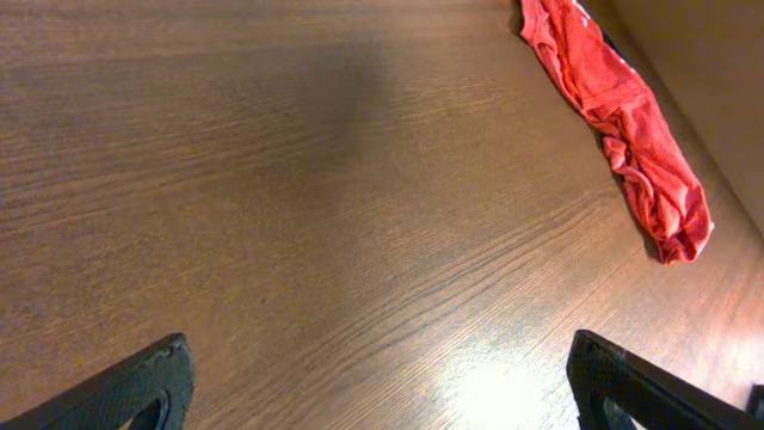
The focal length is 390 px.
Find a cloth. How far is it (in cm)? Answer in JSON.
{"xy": [598, 81], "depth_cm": 55.3}
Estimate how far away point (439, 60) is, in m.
0.445
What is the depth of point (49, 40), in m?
0.250
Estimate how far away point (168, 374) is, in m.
0.086
